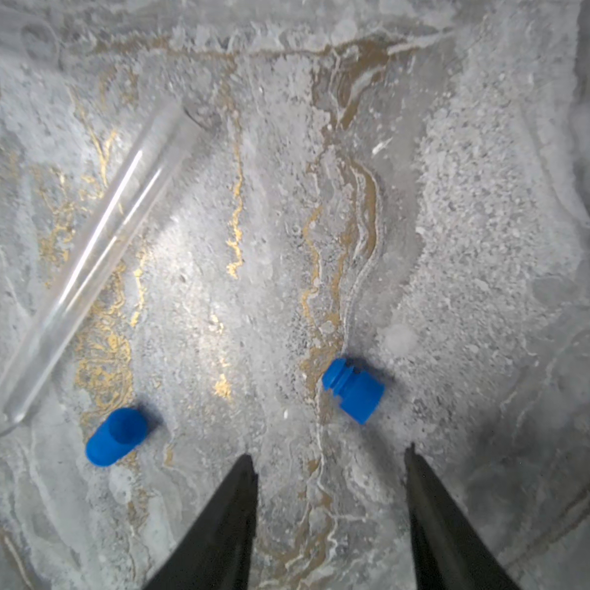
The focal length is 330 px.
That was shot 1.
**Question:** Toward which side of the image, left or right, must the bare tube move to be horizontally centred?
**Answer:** Right

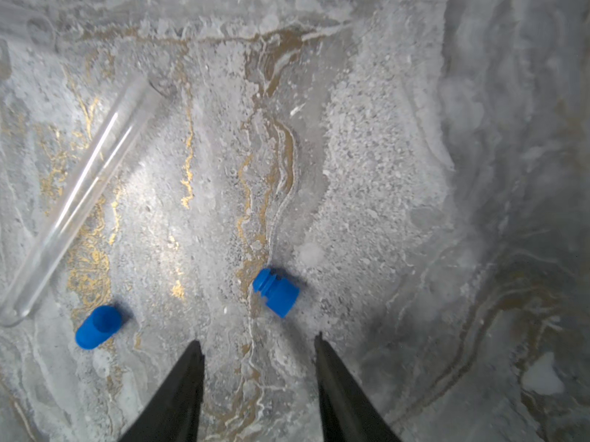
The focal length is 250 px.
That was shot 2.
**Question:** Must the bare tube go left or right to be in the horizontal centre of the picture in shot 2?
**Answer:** Right

